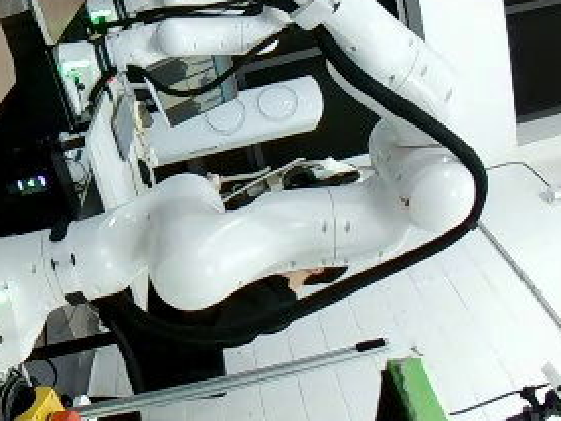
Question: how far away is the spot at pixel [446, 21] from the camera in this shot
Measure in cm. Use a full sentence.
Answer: From where the picture was taken, the spot at pixel [446, 21] is about 472.4 cm away.

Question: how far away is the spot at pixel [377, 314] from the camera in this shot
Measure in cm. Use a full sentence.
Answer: From where the picture was taken, the spot at pixel [377, 314] is about 395.3 cm away.

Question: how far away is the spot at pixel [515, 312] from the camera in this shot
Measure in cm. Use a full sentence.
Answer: From where the picture was taken, the spot at pixel [515, 312] is about 367.7 cm away.

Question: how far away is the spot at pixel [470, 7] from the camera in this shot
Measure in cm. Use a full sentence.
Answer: From where the picture was taken, the spot at pixel [470, 7] is about 471.6 cm away.

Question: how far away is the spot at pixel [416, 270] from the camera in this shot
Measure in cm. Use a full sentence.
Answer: From where the picture was taken, the spot at pixel [416, 270] is about 424.9 cm away.

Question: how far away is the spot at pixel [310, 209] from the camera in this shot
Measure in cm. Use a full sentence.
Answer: From where the picture was taken, the spot at pixel [310, 209] is about 91.0 cm away.

